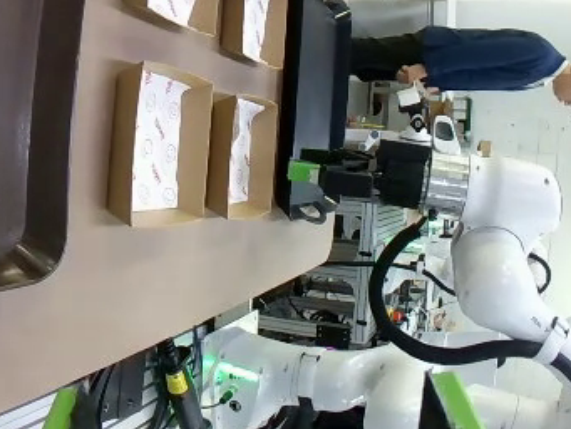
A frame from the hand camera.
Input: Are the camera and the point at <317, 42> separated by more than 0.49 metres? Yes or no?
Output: Yes.
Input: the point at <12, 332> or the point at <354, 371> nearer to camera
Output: point at <12, 332>
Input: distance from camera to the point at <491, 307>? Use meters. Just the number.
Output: 0.689
